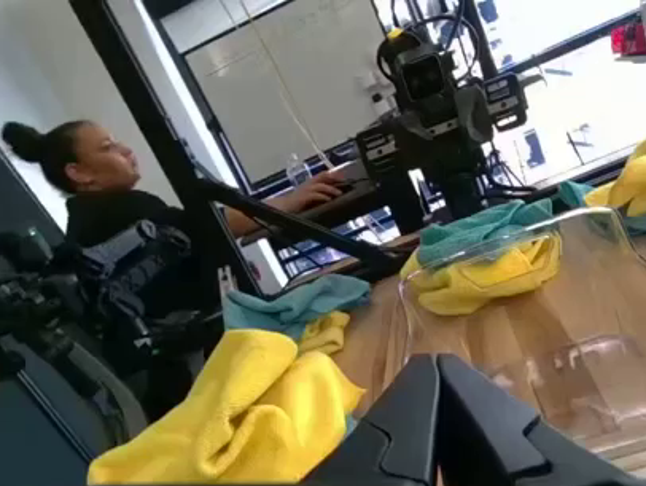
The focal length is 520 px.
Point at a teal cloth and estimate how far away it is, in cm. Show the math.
Location: (334, 293)
Edge pixels: (224, 324), (368, 299)
Span in the image = √((368 − 224)² + (324 − 299)²) = 146 px
Physical span ≈ 19.3 cm
Distance from the camera = focal length × physical span ÷ span in the image = 520 × 19.3 ÷ 146 = 68.7 cm
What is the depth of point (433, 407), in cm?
8.0
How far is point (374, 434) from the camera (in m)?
0.07
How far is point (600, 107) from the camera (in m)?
2.96
